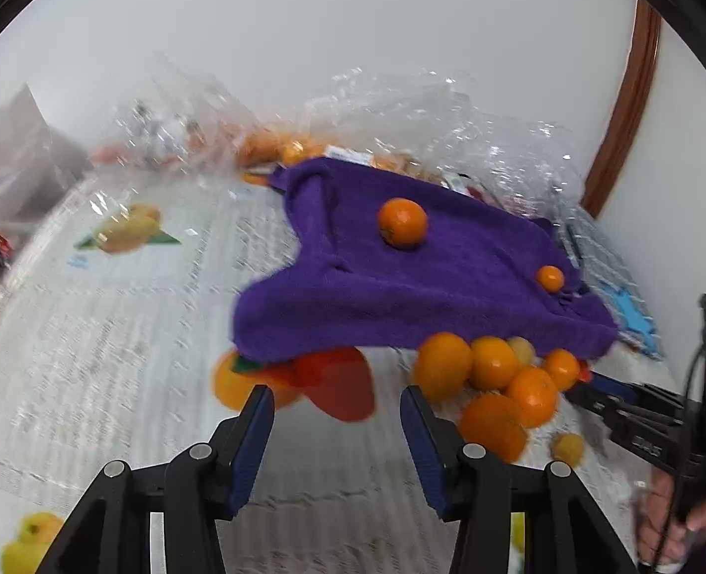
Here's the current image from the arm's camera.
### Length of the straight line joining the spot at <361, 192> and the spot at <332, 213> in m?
Around 0.06 meters.

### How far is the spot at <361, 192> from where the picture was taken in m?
It's 0.32 meters away.

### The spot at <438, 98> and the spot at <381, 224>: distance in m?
It comes to 0.31 meters.

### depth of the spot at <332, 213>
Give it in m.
Close to 0.28 meters.

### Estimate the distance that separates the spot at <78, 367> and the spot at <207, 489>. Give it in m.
It comes to 0.11 meters.

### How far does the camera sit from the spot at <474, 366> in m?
I'd estimate 0.16 meters.

